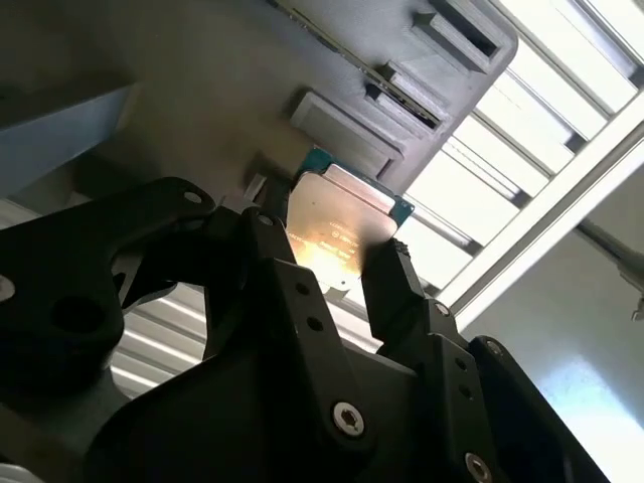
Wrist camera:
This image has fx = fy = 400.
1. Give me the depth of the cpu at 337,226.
5.6 inches
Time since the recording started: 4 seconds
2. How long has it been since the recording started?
4 seconds
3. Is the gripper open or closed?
The gripper is partly open, with its fingers around a computer chip.
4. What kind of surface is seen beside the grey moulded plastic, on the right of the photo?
A white slatted surface
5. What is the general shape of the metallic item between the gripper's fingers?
Roughly square and flat
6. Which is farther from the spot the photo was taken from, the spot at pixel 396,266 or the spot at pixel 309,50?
the spot at pixel 309,50
